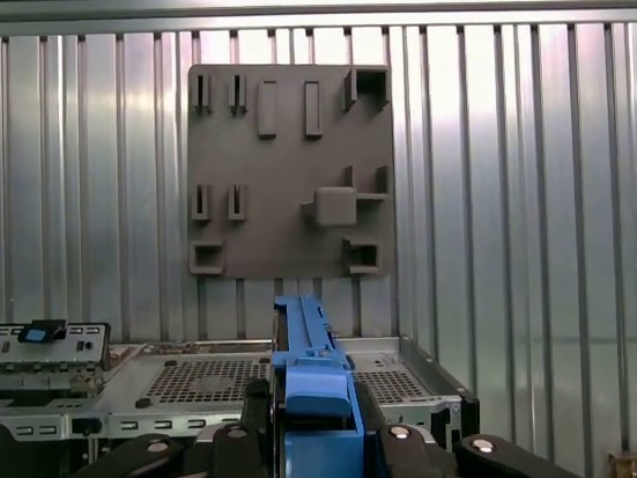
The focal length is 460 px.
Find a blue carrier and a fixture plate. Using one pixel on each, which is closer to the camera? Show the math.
Blue carrier: at (311, 370), depth ~ 13.0 cm
Fixture plate: at (293, 168), depth ~ 46.3 cm
Comparison: 13.0 < 46.3
Closer to the camera: blue carrier
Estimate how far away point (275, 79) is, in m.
0.456
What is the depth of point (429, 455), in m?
0.103
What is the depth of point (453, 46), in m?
0.478
